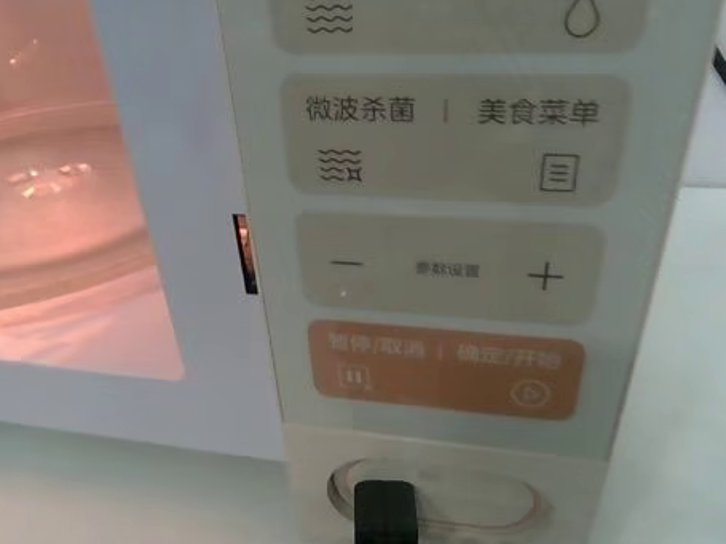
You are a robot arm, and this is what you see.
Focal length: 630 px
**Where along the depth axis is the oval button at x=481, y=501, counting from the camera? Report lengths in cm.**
16.1 cm

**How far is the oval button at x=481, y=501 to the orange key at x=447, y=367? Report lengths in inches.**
1.8 in

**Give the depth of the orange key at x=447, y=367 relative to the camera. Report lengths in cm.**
13.8 cm

